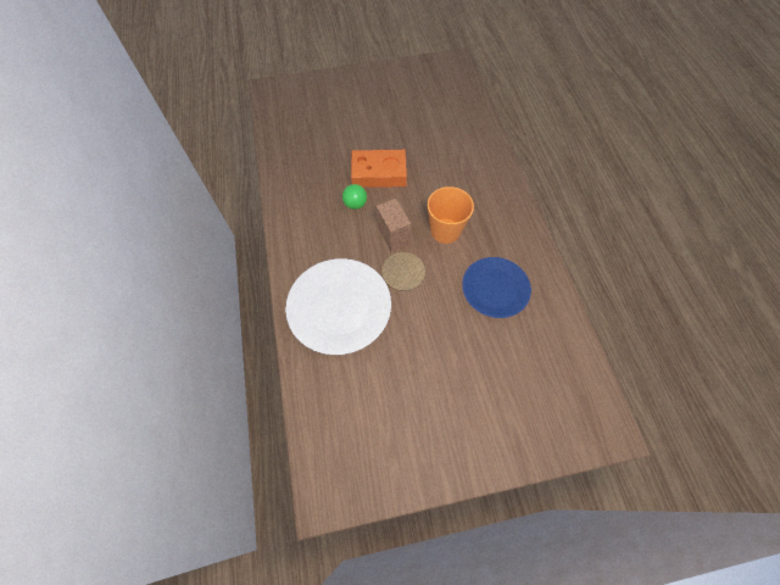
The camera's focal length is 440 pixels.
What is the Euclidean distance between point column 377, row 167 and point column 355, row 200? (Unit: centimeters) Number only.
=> 10.5
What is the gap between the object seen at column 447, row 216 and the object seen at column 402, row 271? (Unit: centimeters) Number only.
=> 5.7
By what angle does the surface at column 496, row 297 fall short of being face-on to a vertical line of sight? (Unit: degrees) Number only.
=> 0
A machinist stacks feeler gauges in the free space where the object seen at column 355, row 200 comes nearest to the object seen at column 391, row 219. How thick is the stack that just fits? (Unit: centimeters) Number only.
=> 5.0
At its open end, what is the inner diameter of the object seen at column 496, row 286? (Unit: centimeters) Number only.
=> 12.4
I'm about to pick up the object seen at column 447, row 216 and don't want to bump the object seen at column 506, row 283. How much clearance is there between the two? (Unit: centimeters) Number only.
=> 6.3
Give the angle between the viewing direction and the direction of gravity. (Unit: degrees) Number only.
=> 26
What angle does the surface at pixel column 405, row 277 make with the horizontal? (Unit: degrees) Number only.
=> 0
